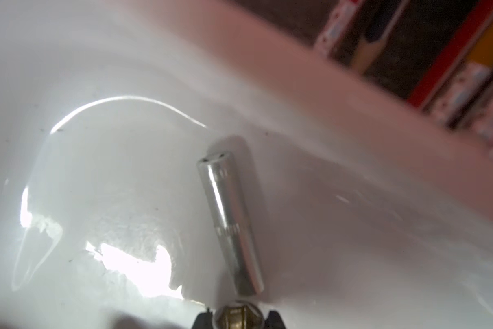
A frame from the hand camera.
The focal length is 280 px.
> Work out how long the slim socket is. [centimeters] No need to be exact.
I'd guess 5 cm.
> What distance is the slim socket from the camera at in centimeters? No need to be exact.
The camera is 9 cm from the slim socket.
